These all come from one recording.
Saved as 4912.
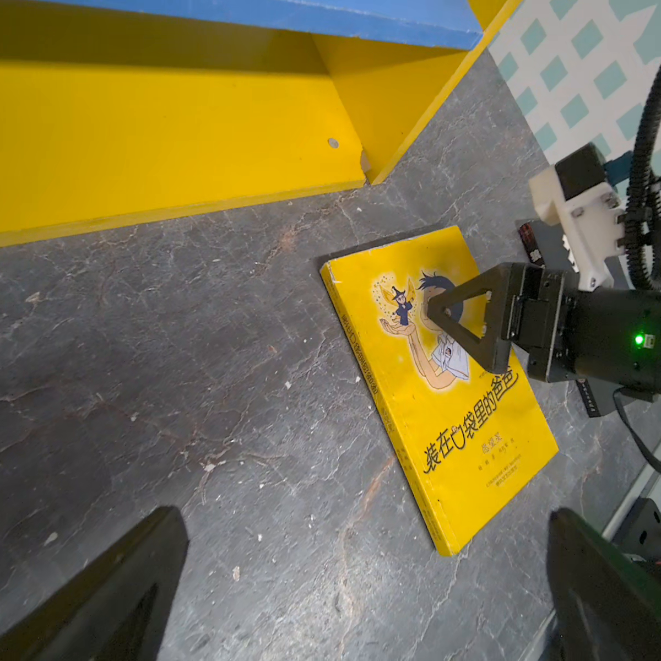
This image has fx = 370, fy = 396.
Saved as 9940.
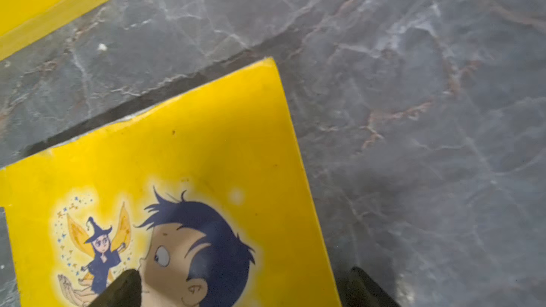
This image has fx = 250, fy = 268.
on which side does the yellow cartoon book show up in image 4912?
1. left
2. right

2. right

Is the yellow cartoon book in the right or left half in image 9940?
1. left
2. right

1. left

